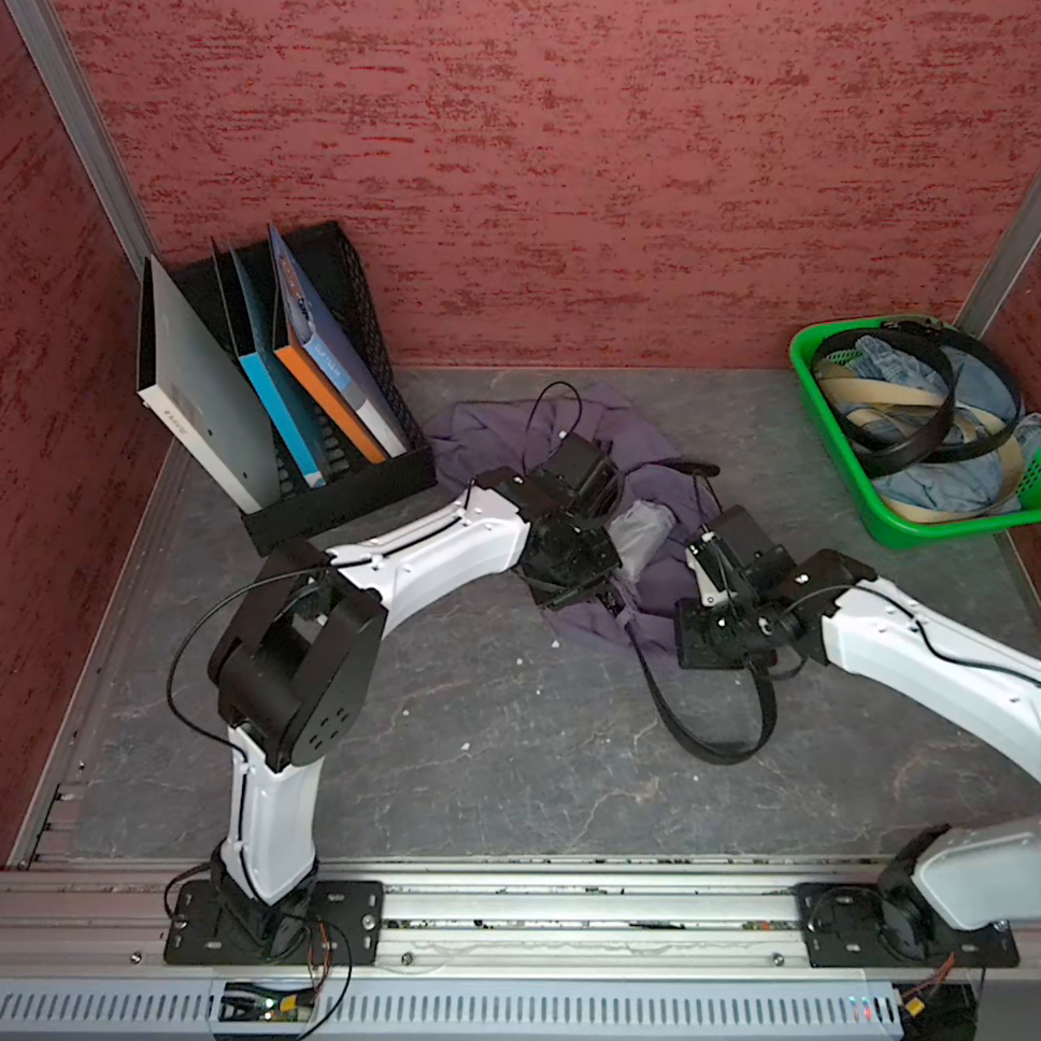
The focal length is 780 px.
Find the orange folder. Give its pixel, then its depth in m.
(315, 390), 0.896 m
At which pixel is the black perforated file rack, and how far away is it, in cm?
(296, 310), 88.0 cm
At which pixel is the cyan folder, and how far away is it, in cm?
(280, 389), 86.4 cm
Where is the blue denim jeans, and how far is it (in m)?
(942, 428), 0.988 m
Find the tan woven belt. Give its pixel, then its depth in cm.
(830, 375), 114.7 cm
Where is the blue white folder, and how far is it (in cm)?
(312, 318), 85.1 cm
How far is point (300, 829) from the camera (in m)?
0.623
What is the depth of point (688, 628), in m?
0.768
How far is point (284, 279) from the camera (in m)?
0.916
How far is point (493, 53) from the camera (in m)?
0.876
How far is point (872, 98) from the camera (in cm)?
92.5
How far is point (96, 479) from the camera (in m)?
0.989
